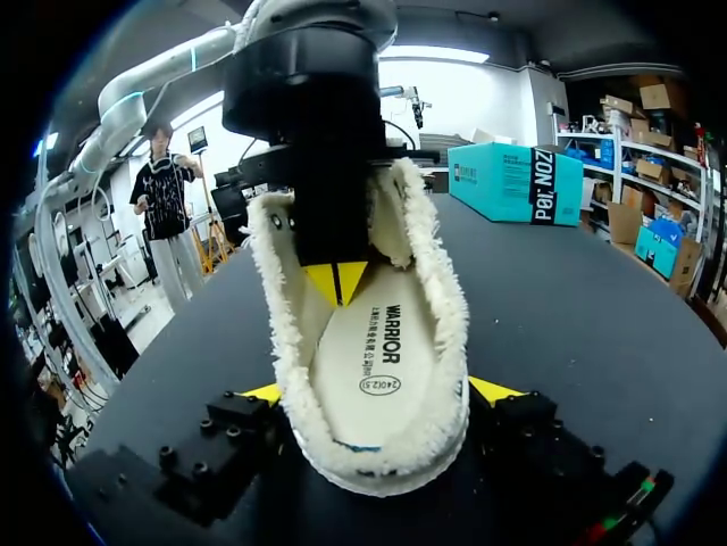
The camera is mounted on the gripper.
What's the length of the vector from the spot at x=526, y=236 to the spot at x=558, y=337? Answer in inches. Just the number.
9.5
ok so the spot at x=526, y=236 and the spot at x=226, y=353, which one is further away from the camera in this shot
spot at x=526, y=236
Now find how far the spot at x=389, y=170 is from the spot at x=280, y=201. Answer in inches. Just the number.
2.7
Camera distance of the spot at x=545, y=315? Answer in inches. Just the number.
6.1
How far is the spot at x=545, y=315 from the spot at x=515, y=131? Answer in inches. Just the number.
148.4
Seen from the camera, which is farther off, the spot at x=515, y=131 or the spot at x=389, y=170?
spot at x=515, y=131
The spot at x=280, y=201 — depth? Answer in inches. Just the number.
5.1
Find the depth of the spot at x=558, y=337. Answer in inches. Just the number.
5.2
